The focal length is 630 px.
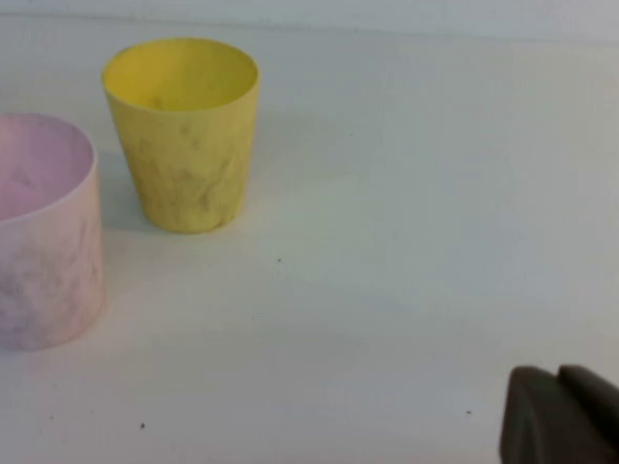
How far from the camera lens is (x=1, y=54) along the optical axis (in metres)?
0.503

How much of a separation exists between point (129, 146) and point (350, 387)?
16.0 cm

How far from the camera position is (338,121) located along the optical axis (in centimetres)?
45.9

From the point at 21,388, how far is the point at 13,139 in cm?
11.1

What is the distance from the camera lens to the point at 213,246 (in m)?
0.351

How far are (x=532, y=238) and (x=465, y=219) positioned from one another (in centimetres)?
4.0

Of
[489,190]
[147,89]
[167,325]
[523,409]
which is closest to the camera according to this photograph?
[523,409]

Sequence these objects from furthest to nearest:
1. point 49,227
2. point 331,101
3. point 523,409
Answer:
point 331,101 > point 49,227 > point 523,409

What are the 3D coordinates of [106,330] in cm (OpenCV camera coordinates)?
(-9.7, 4.7, 30.1)

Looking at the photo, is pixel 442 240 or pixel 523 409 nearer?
pixel 523 409

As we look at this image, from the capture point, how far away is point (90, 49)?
52.4 centimetres

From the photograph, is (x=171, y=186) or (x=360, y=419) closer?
(x=360, y=419)

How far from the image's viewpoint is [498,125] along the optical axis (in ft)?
1.551

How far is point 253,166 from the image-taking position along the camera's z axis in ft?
1.340

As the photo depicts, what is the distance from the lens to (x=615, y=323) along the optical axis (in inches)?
13.12

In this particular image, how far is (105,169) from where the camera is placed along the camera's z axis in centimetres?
39.6

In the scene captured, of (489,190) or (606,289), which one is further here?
(489,190)

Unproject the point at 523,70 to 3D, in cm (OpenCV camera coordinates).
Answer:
(18.0, -13.6, 54.3)

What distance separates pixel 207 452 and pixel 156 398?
3.5 cm

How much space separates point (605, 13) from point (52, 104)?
492 millimetres

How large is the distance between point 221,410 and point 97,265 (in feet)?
0.281

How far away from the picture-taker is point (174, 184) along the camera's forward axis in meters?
0.326

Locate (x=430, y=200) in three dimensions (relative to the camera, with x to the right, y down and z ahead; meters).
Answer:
(0.076, -0.020, 0.398)
